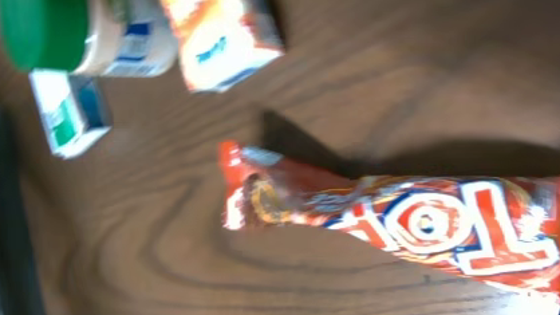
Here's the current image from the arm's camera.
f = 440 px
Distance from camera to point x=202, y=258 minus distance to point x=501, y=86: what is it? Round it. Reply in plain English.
Point x=202, y=258 sits deeper in the scene than point x=501, y=86, by 15 cm.

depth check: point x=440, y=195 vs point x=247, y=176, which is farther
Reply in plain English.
Comparing point x=247, y=176 and point x=440, y=195, the more distant object is point x=247, y=176.

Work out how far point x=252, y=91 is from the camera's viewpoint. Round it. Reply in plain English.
In this image, the depth of point x=252, y=91 is roughly 25 cm.

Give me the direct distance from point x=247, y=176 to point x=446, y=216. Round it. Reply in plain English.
The segment joining point x=247, y=176 and point x=446, y=216 has a length of 10 cm.

